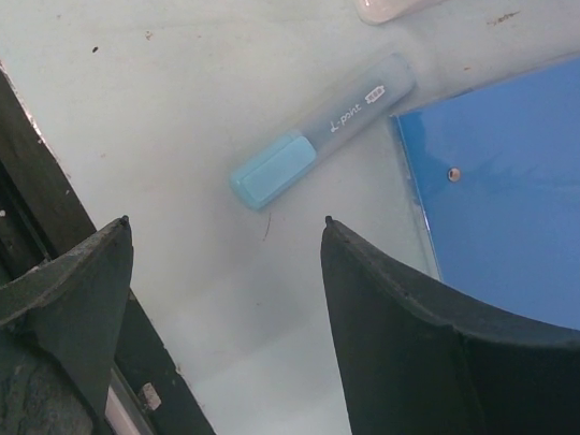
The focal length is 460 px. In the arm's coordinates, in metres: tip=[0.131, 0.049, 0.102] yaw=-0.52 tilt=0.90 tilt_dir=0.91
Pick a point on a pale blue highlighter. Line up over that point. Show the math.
Pale blue highlighter: at (367, 93)
Going straight down, the gripper lands at: (194, 207)
Offset right in the picture ≈ 0.091 m
Offset up in the picture ≈ 0.061 m
Picture right, in the arm's axes = (cos(yaw), sin(yaw)) = (cos(-0.52), sin(-0.52)) = (0.868, -0.497)
Picture up, in the arm's axes = (-sin(yaw), cos(yaw)) = (0.497, 0.868)
Move = offset right × picture right + offset up × picture up = 0.091 × (0.868, -0.497) + 0.061 × (0.497, 0.868) = (0.109, 0.008) m
New position = tip + move = (0.131, 0.049) + (0.109, 0.008) = (0.240, 0.057) m
Distance to move = √(0.109² + 0.008²) = 0.109 m
Lined up before the move (within 0.02 m)? 0.109 ≥ 0.02, so no
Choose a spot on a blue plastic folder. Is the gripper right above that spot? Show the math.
Blue plastic folder: at (553, 208)
Going straight down, the gripper lands at: (194, 207)
Offset right in the picture ≈ 0.208 m
Offset up in the picture ≈ -0.002 m
Picture right, in the arm's axes = (cos(yaw), sin(yaw)) = (cos(-0.52), sin(-0.52)) = (0.868, -0.497)
Picture up, in the arm's axes = (-sin(yaw), cos(yaw)) = (0.497, 0.868)
Move = offset right × picture right + offset up × picture up = 0.208 × (0.868, -0.497) + (-0.002) × (0.497, 0.868) = (0.180, -0.105) m
New position = tip + move = (0.131, 0.049) + (0.180, -0.105) = (0.311, -0.056) m
Distance to move = √(0.180² + (-0.105)²) = 0.208 m
Lined up (within 0.02 m)? 0.208 ≥ 0.02, so no
